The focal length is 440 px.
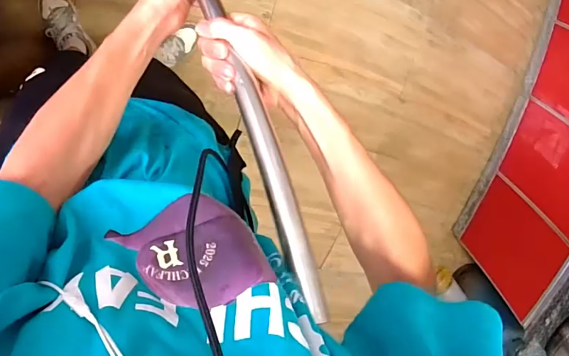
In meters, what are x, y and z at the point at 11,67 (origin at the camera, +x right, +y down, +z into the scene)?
(-0.751, -0.359, 1.060)

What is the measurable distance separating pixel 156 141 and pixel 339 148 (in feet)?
0.657

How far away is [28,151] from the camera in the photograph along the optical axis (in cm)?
33.1

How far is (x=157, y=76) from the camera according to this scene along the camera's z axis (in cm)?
84.8

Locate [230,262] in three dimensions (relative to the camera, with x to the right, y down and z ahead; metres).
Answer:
(-0.036, 0.056, 0.285)

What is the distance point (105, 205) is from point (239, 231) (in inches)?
4.62

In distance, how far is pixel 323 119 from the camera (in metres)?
0.433

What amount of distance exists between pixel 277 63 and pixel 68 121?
206 mm

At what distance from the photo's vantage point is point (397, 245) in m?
0.422

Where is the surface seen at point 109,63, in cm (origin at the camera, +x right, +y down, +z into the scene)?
(-16.2, -11.8, 39.4)

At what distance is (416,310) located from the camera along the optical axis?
363 mm

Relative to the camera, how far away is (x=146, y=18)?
16.80 inches

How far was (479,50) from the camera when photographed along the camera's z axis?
62.19 inches

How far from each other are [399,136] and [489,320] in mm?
1487

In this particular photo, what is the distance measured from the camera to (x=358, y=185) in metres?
0.430

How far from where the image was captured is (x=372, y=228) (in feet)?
1.417
